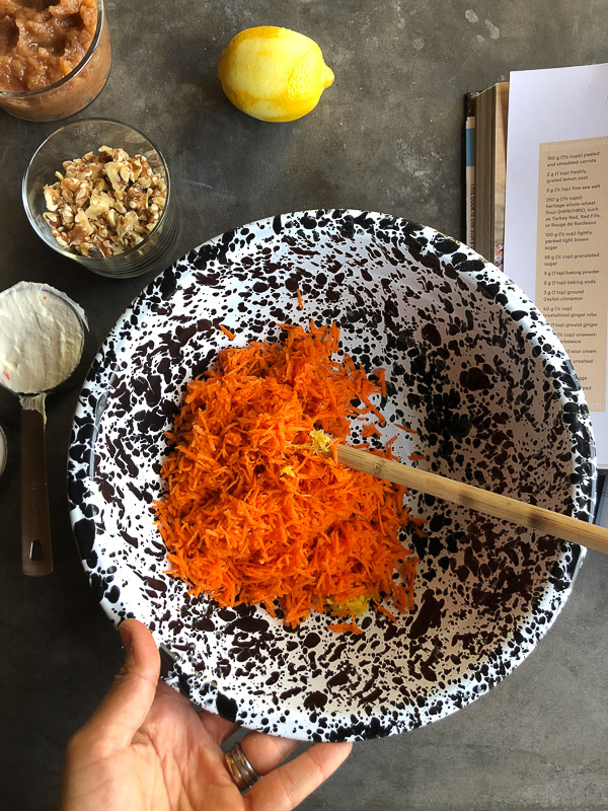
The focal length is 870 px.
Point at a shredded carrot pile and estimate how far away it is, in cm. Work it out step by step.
Position in the image: (282, 488)
Edges: (236, 348), (336, 631)
Apparent size = sqrt((336 - 236)^2 + (631 - 348)^2) = 300 px
Physical size ≈ 18.6 cm
Depth = focal length * physical size / apparent size = 870 * 18.6 / 300 = 53.9 cm
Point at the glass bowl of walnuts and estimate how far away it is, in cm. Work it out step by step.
Position in the image: (102, 198)
Edges: (50, 137), (161, 269)
Apparent size = sqrt((161 - 50)^2 + (269 - 137)^2) = 172 px
Physical size ≈ 11.4 cm
Depth = focal length * physical size / apparent size = 870 * 11.4 / 172 = 57.7 cm
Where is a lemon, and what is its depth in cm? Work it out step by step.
Position in the image: (274, 73)
Edges: (220, 63), (330, 83)
Apparent size = sqrt((330 - 220)^2 + (83 - 63)^2) = 112 px
Physical size ≈ 7.2 cm
Depth = focal length * physical size / apparent size = 870 * 7.2 / 112 = 55.9 cm
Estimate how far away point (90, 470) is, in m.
0.49
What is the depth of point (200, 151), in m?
0.61
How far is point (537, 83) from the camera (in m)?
0.60
